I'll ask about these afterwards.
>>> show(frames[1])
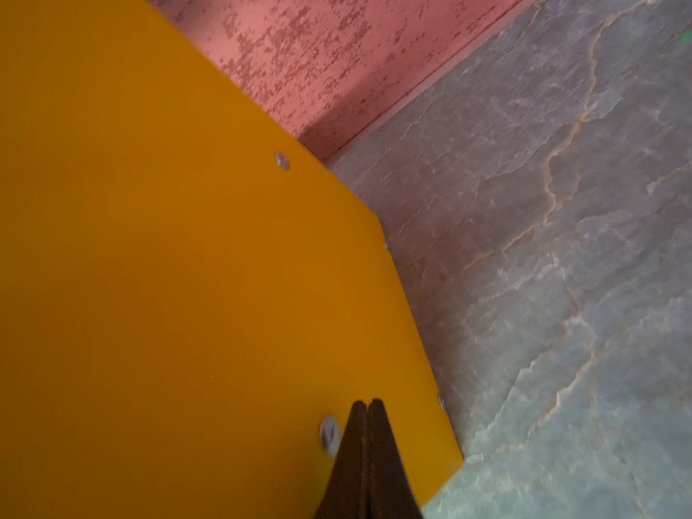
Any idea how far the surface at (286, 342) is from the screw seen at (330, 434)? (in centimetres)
3.3
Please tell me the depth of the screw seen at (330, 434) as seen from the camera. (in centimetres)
10.1
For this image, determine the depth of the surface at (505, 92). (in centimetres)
24.7
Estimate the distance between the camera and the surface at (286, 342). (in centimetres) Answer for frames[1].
10.3
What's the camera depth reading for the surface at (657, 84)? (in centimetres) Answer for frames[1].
18.4
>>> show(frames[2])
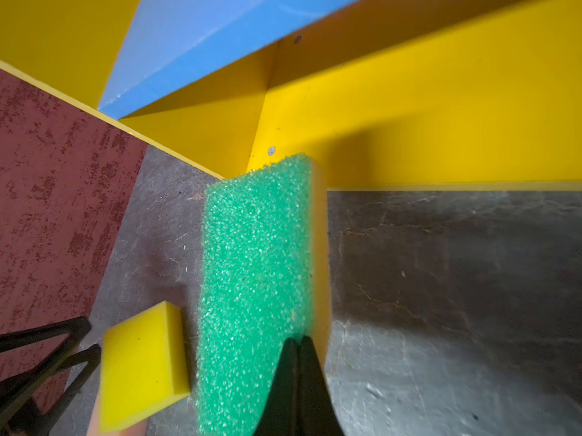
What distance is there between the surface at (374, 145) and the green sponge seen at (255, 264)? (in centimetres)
12.6
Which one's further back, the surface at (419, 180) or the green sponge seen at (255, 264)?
surface at (419, 180)
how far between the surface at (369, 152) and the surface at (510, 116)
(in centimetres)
8.1
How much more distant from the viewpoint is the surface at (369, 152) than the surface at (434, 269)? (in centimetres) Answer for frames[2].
3.2
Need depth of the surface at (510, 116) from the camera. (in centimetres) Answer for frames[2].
13.6
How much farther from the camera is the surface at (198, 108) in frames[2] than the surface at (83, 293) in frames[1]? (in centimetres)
15.1
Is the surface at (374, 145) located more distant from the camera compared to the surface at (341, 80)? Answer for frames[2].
no
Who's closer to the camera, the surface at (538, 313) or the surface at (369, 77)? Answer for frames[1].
surface at (538, 313)
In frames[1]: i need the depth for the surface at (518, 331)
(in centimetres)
19.4
